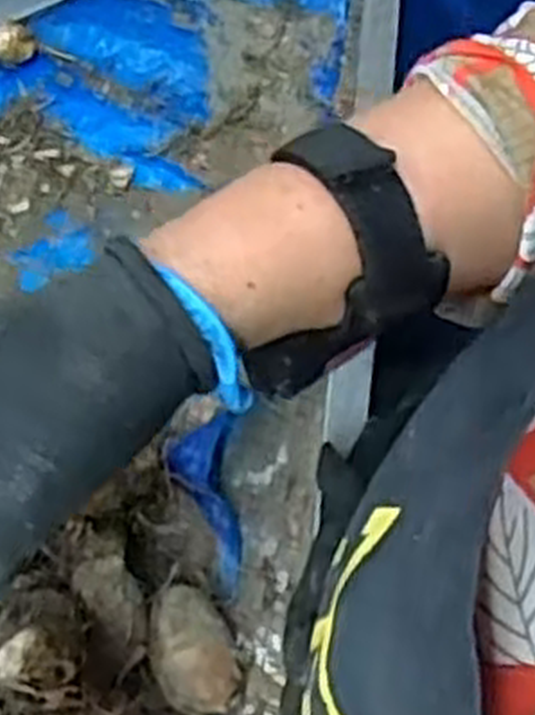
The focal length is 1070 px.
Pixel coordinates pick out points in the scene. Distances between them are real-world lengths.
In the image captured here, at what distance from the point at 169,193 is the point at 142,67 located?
0.274 feet

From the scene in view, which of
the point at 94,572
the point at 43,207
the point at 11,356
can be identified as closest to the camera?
the point at 11,356

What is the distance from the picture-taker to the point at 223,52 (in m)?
0.59

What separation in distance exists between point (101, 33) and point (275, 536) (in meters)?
0.29

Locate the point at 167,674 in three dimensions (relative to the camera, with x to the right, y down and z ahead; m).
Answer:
(-0.041, 0.126, 0.451)

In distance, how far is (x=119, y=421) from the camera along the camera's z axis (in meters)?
0.29

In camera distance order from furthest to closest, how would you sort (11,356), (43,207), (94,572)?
(43,207) > (94,572) > (11,356)

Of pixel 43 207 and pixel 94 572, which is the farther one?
pixel 43 207

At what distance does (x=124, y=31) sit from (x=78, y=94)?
50mm

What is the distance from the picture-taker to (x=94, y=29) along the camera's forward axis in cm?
58.9

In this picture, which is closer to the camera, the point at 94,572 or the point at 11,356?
the point at 11,356

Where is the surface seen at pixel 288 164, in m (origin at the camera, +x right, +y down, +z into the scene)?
(0.006, -0.058, 0.323)

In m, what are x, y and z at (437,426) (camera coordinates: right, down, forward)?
(0.040, 0.016, 0.268)

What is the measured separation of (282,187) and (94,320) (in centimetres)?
6.9

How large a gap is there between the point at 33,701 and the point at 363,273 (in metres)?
0.20

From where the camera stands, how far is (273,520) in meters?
0.50

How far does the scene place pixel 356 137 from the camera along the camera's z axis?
0.32 m

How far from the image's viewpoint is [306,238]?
30.7 centimetres

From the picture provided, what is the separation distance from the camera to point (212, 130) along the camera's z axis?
1.865 ft

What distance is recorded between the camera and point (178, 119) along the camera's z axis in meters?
0.57

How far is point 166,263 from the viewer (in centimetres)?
30.3

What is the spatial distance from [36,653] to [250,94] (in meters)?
0.31
